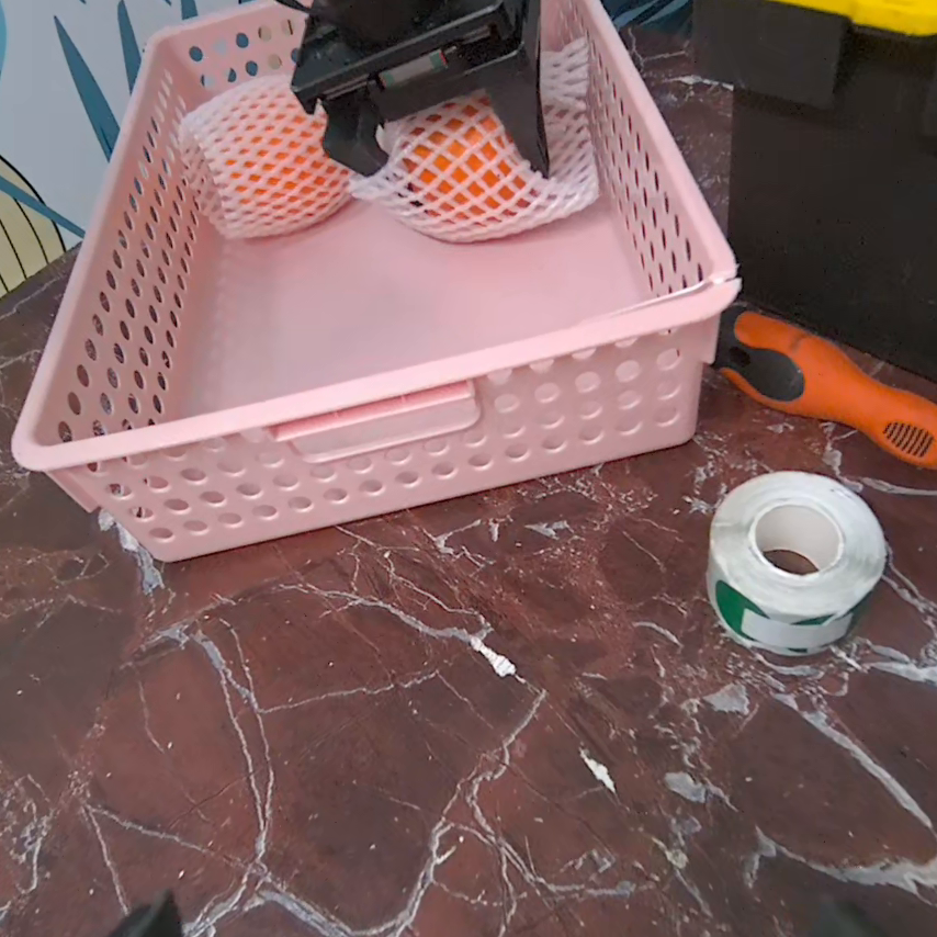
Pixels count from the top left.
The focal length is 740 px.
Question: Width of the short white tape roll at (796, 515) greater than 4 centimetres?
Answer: yep

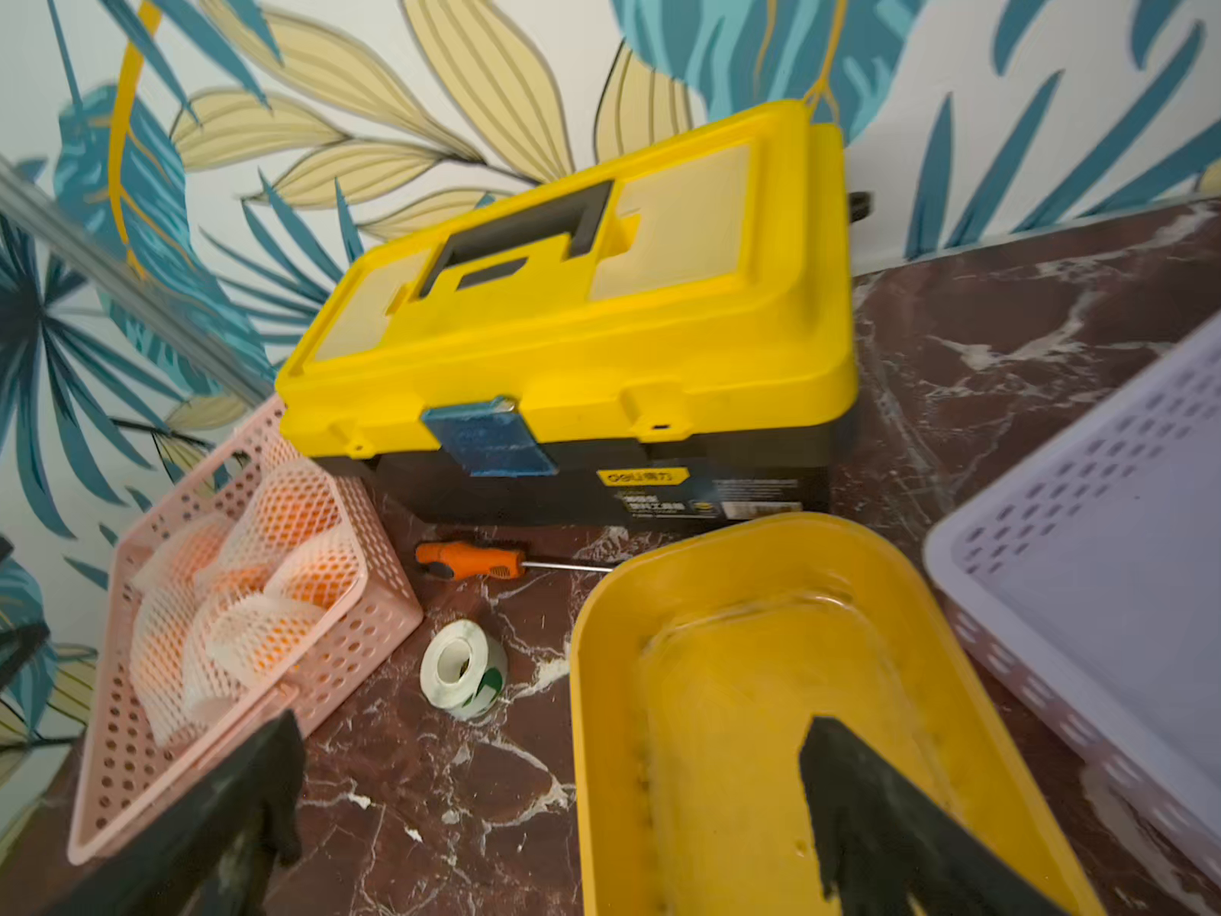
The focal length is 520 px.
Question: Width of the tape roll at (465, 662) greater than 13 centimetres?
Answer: nope

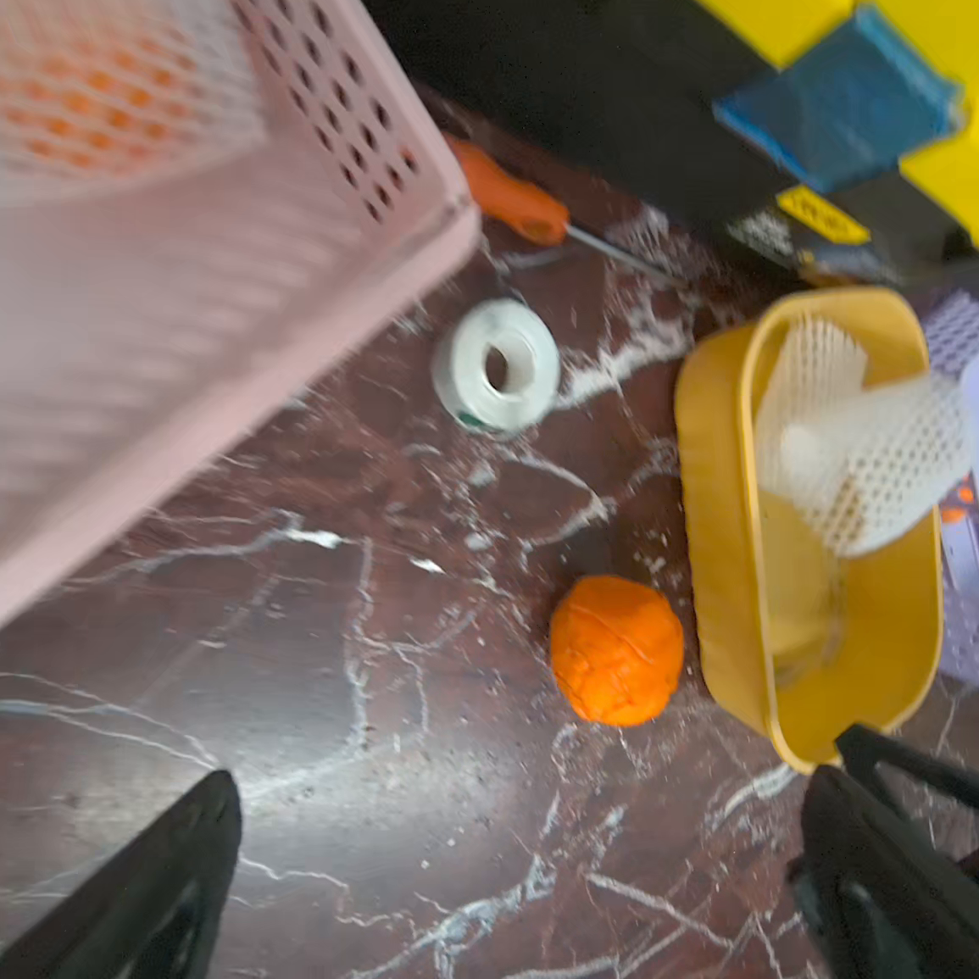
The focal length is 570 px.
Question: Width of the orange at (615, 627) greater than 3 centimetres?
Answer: yep

